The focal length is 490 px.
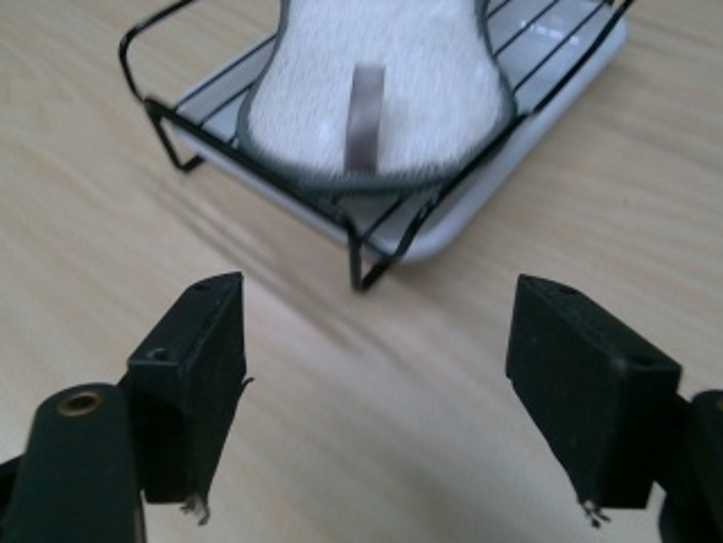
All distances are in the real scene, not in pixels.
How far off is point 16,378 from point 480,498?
0.535ft

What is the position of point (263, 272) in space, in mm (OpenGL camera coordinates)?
(-39, 0, -191)

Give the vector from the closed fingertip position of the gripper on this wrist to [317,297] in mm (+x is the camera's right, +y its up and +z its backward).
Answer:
(-18, -3, -71)

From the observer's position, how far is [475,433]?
15.6 cm

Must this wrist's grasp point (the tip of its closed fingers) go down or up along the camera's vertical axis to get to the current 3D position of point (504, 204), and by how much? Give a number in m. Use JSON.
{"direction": "up", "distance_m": 0.034}

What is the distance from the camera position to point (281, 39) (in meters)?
0.182

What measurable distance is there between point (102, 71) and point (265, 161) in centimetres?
17.2

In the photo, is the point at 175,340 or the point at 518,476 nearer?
the point at 175,340

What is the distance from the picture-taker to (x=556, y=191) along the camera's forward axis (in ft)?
0.684

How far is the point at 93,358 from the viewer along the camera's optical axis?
0.172 m

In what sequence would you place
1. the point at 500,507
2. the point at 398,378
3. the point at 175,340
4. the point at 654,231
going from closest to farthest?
1. the point at 175,340
2. the point at 500,507
3. the point at 398,378
4. the point at 654,231

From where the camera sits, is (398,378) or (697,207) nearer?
(398,378)

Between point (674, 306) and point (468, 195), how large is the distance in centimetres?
8.1

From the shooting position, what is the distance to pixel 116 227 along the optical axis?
8.09 inches

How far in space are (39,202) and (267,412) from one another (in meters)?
0.151

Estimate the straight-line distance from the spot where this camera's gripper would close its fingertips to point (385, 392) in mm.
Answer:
61

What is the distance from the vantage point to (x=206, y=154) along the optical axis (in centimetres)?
19.1

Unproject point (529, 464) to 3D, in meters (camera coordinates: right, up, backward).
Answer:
(0.050, -0.058, -0.151)

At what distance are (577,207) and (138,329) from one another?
0.178m

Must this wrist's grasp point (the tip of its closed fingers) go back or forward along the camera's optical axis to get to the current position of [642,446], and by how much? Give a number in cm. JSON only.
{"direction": "back", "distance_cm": 4.2}

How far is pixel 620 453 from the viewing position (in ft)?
0.233

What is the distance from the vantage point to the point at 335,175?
15.7 centimetres

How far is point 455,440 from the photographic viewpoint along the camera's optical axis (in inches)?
6.10

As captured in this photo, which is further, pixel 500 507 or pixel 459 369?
pixel 459 369

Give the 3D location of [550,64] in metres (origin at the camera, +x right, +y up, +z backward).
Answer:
(0.089, 0.098, -0.239)

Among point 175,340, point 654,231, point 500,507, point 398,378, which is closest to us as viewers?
point 175,340
